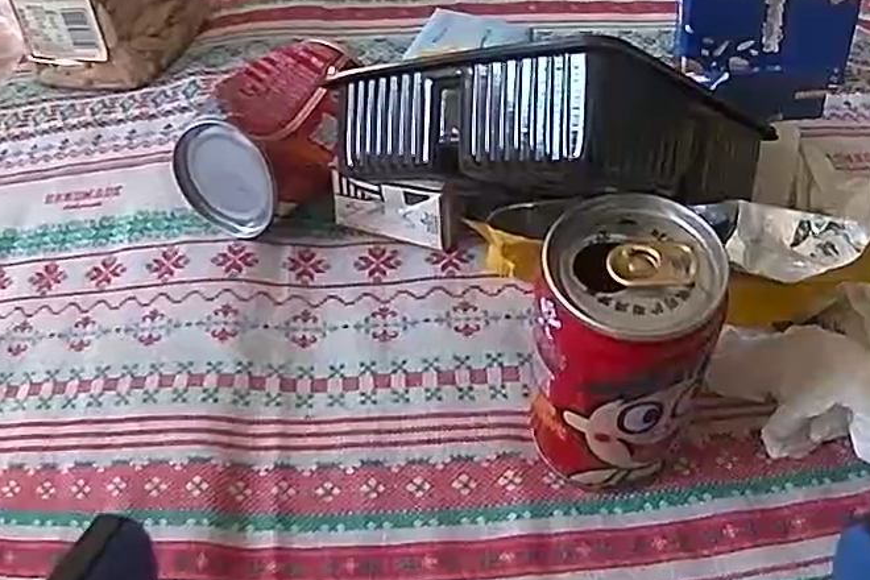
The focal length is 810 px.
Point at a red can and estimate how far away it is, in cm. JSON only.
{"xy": [633, 272], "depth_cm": 20.4}
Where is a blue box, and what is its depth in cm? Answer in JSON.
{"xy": [765, 40], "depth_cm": 37.0}
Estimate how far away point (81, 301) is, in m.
0.295
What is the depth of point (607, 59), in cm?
19.1
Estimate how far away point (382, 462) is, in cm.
25.8
